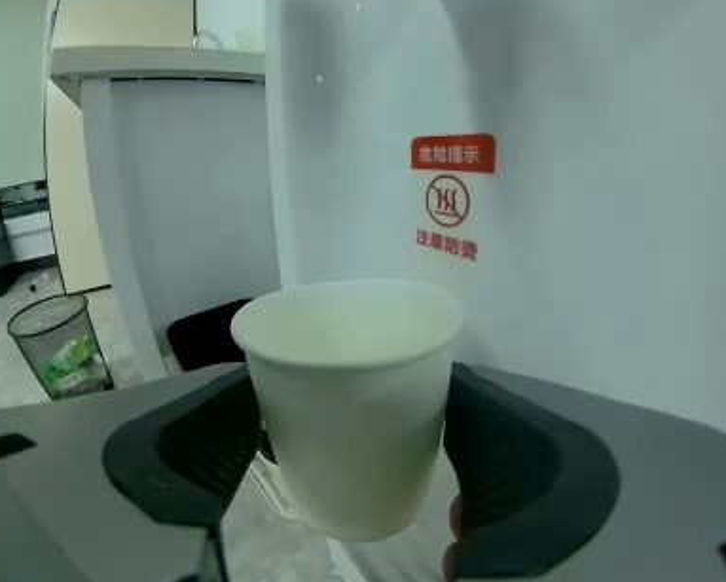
- How much further from the lens than the spot at pixel (218, 154) is the spot at pixel (177, 6)? Give it in meters.
- 0.484 meters
- Depth reading at the white paper cup at (351, 391)? Give it in meters.
- 0.063 meters
- is the spot at pixel (463, 389) behind the spot at pixel (182, 162) depth-wise
Yes or no?
- no
- The spot at pixel (194, 294) is how far from the camera? Give it in meters.
- 0.558 meters
- Which one is more distant from the lens: the spot at pixel (114, 188) or the spot at pixel (126, 378)?
- the spot at pixel (126, 378)
- Taking depth into account, what's the distance between the spot at pixel (218, 154) and the spot at pixel (126, 378)? Give it in meters.
- 0.720 meters
- How far does the white paper cup at (351, 391) sit from the spot at pixel (114, 188)? Give it in meters.
- 0.540 meters
